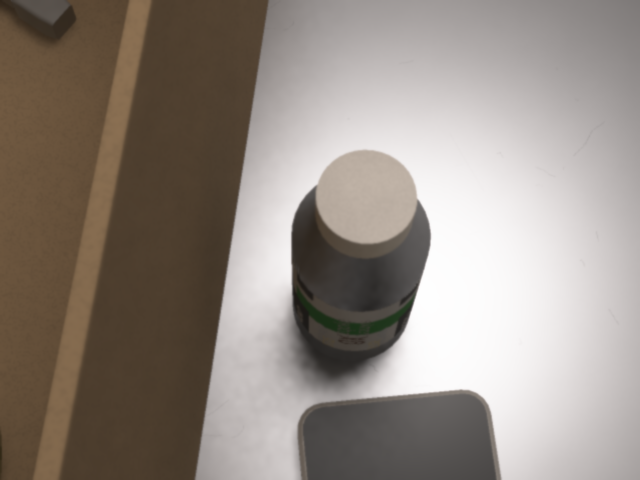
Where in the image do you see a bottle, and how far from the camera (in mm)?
[358,255], 349 mm

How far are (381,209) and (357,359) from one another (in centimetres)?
10.7

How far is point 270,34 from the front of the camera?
1.592 ft

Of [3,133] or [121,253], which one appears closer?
[121,253]

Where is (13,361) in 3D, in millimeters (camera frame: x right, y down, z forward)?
(-113, 45, 433)

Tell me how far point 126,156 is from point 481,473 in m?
0.231

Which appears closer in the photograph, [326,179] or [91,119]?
[326,179]

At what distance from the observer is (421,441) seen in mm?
419

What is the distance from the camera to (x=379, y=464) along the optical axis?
16.39 inches

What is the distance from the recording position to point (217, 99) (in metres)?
0.360

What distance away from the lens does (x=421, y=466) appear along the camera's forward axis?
0.416 meters

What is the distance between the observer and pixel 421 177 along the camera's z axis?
464 mm

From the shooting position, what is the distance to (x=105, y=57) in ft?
1.565

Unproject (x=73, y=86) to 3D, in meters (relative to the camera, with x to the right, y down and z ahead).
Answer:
(-0.100, -0.062, 0.472)

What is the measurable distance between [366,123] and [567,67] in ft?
0.286

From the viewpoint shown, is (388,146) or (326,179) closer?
(326,179)

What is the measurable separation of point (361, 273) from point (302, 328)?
80 mm

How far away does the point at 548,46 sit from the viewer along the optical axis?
1.592 feet
